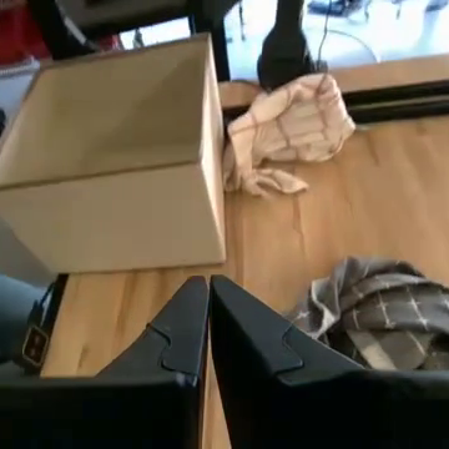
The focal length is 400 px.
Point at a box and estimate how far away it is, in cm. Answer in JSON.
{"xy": [101, 182], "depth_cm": 47.3}
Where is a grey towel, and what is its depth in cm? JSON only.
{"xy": [378, 312], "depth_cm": 43.7}
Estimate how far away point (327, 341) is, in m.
0.45
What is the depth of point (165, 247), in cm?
57.2
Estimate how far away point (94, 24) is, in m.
0.99
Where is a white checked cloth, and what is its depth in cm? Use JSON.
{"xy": [294, 126], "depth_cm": 65.2}
